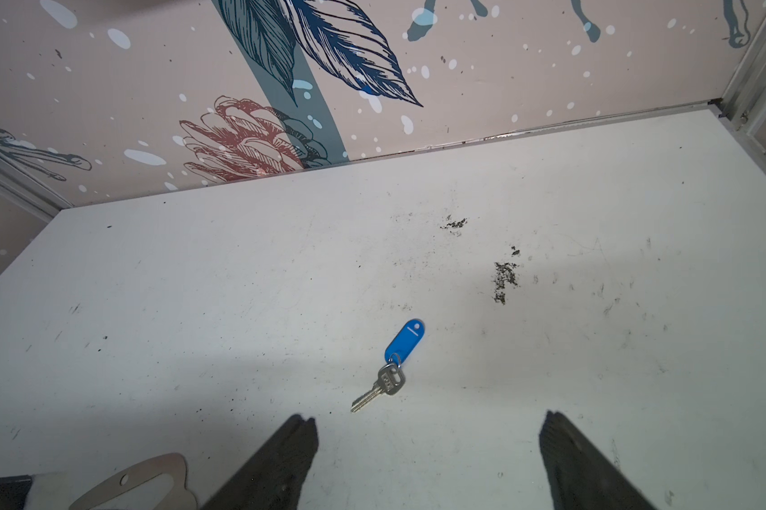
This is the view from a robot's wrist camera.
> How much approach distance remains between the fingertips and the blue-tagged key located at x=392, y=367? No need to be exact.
The blue-tagged key located at x=392, y=367: 15 centimeters.
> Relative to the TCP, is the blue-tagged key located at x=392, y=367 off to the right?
no
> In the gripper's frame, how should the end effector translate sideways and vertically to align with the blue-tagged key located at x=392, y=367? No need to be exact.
Go 3 centimeters to the left and 13 centimeters down.
